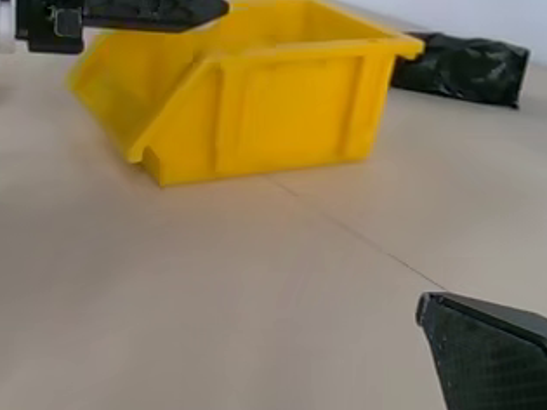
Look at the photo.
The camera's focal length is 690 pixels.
the surface at 363,251 depth	35.5 cm
the surface at 46,138 camera distance	43.7 cm
greater camera distance (the surface at 226,112, the surface at 216,402)	the surface at 226,112
the surface at 370,219 z-depth	38.9 cm
distance from the surface at 59,125 to the surface at 35,405	27.0 cm
the surface at 59,125 camera distance	45.8 cm
the surface at 35,405 depth from viewpoint	22.5 cm
